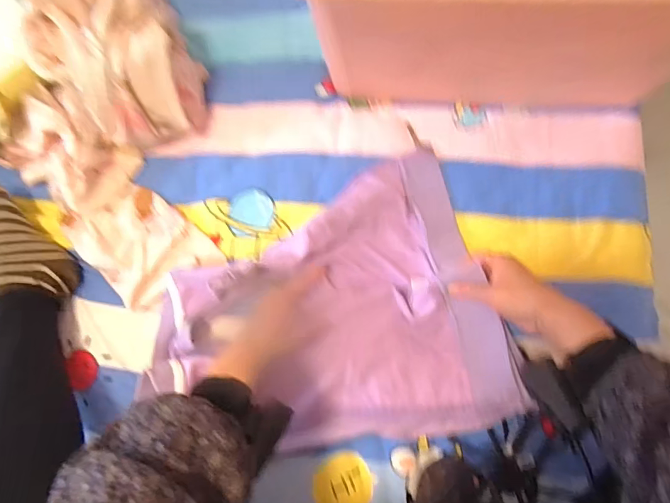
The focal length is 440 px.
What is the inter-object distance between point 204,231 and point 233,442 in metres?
0.319

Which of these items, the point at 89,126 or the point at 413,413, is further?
the point at 89,126

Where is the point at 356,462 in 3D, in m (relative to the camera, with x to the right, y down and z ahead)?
(0.025, 0.245, 0.517)

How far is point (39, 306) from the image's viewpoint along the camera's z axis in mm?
547

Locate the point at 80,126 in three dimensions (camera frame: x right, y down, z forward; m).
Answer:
(-0.333, -0.164, 0.579)

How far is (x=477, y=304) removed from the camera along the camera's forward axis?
50.4 centimetres

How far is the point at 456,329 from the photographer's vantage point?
0.515 meters

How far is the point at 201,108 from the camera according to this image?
624 mm

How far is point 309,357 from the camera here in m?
0.520

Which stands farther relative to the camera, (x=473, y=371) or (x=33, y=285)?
(x=33, y=285)

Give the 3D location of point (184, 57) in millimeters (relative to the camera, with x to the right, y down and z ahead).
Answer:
(-212, -274, 624)

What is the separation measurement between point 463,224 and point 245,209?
0.951ft

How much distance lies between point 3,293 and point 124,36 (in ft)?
1.116

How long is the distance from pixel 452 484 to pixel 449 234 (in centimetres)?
28.6

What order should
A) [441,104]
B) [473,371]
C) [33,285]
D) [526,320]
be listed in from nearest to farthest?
[526,320] < [473,371] < [33,285] < [441,104]

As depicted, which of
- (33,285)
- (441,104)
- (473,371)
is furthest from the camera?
(441,104)

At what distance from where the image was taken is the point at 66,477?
323 millimetres

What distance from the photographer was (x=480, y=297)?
1.576 feet

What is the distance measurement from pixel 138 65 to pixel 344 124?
0.887 feet

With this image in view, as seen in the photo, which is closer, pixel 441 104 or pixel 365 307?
pixel 365 307

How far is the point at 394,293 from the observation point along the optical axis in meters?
0.533

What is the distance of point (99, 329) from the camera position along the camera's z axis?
22.89 inches

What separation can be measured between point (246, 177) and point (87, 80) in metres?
0.217
